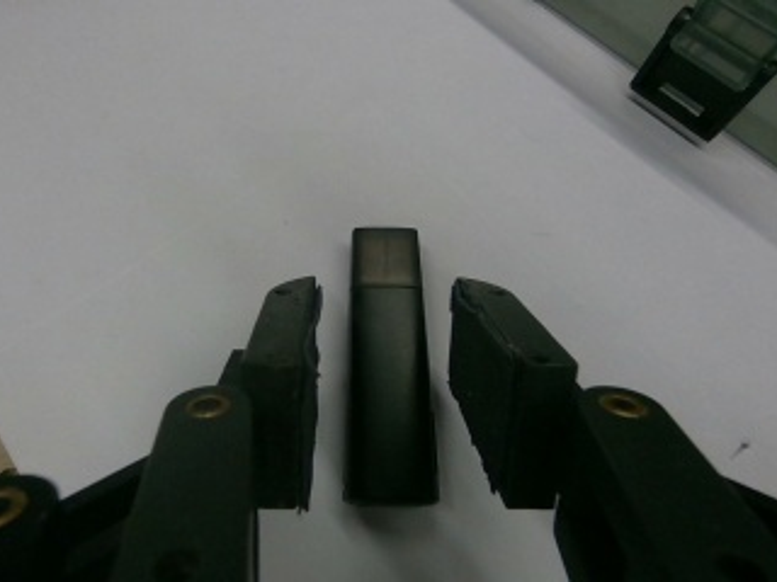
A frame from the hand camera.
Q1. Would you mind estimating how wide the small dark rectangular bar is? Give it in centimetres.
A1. 1.6 cm

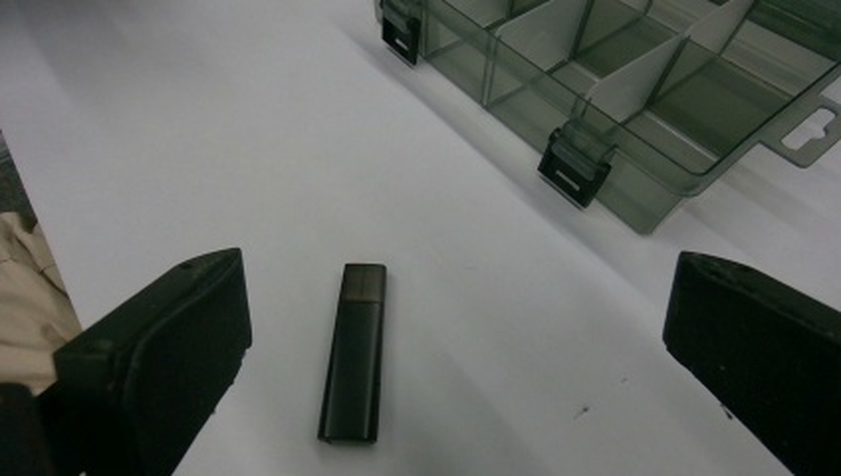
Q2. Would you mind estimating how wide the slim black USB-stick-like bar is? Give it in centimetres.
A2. 1.6 cm

